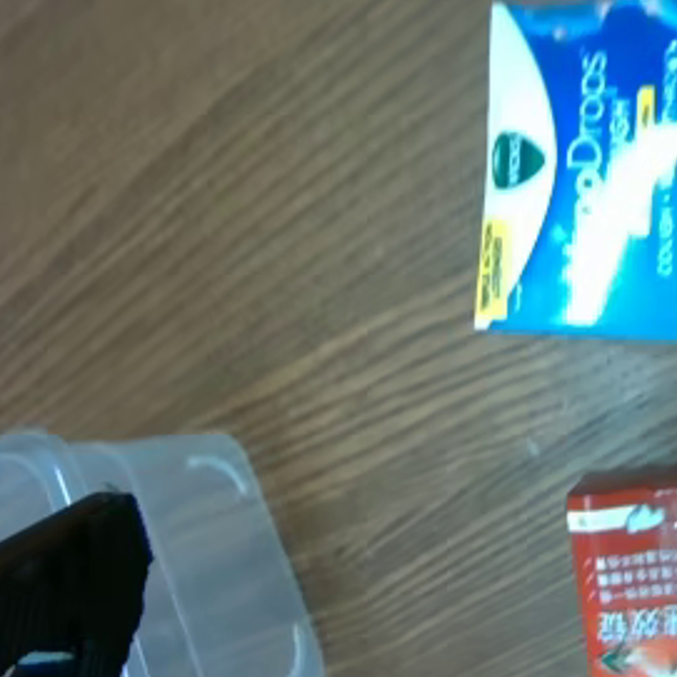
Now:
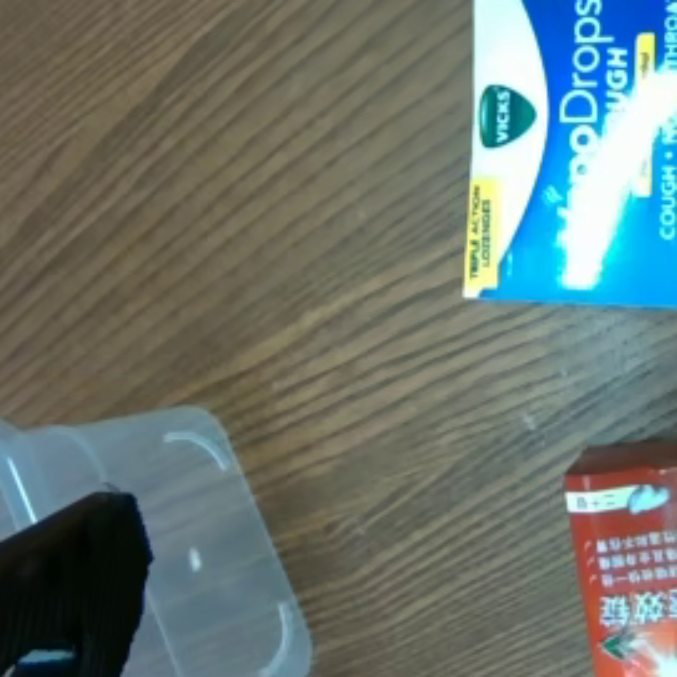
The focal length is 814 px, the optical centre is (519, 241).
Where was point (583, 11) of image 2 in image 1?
[589, 66]
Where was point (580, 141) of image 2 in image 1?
[585, 184]
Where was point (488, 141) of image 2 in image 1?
[500, 183]
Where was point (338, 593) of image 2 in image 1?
[348, 614]
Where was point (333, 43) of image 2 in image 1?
[357, 92]
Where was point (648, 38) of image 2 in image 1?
[648, 92]
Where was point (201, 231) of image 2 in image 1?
[226, 264]
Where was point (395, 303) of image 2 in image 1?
[409, 335]
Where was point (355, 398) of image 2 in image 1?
[369, 425]
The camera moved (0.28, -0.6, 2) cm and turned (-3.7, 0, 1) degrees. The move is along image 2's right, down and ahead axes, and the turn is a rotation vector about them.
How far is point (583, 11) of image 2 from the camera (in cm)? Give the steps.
Match in image 1: (589, 66)
Lens distortion: small
With the camera's turn undone = (589, 66) rotated by (3.7, 0, -1) degrees = (587, 9)
Disparity in x = 587 - 583 = 4 px, too small to triangulate
Estimated depth ~ 24.4 cm
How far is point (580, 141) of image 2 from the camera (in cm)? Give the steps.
Match in image 1: (585, 184)
Lens distortion: small
With the camera's turn undone = (585, 184) rotated by (3.7, 0, -1) degrees = (584, 130)
Disparity in y = 130 - 141 = -11 px
Pixels from centre = 130 - 241 = -111 px
Depth = (focal length * move down - pixels from centre * move ahead) / disparity = (814 * (-0.6) - (-111) * 2) / (-11) = (-488.4 - (-222)) / (-11) = -266.4 / (-11) = 24.2 cm
